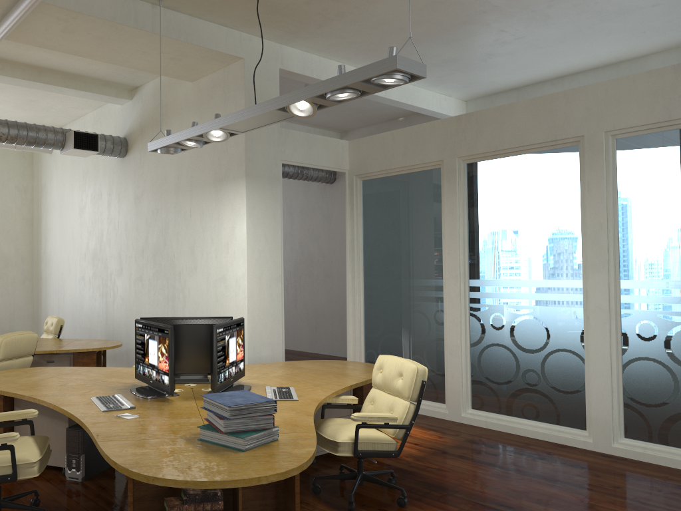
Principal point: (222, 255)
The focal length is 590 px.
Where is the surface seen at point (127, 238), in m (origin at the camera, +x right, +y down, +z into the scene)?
(-1.45, -0.26, 8.97)

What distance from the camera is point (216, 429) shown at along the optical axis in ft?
10.6

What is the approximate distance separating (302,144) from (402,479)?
411cm

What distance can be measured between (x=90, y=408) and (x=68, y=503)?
80 cm

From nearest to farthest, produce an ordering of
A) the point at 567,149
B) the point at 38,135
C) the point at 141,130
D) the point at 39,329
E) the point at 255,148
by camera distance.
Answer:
the point at 567,149, the point at 255,148, the point at 38,135, the point at 141,130, the point at 39,329

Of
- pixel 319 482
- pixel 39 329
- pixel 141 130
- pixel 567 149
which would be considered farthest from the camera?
pixel 39 329

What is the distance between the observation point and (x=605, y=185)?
5418 mm

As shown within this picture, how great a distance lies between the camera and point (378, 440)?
4.15 meters

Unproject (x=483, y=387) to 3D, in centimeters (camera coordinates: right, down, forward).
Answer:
(283, 143, 640)

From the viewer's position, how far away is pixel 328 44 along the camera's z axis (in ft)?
23.5

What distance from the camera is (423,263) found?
7.00 meters

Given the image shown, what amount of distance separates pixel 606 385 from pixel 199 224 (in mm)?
4596

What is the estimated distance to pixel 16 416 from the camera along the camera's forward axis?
424cm

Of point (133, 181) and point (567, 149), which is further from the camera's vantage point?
point (133, 181)

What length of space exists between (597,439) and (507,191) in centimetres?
253

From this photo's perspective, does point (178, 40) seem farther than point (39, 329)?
No

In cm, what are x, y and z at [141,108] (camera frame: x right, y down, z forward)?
(-118, -216, 866)

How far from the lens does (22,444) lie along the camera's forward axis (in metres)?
4.02

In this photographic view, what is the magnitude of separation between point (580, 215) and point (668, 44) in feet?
11.3

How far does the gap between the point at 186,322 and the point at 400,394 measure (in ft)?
6.08

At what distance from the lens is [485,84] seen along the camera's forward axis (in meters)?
8.73

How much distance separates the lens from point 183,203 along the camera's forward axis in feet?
25.5

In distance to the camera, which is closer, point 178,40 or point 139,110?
point 178,40
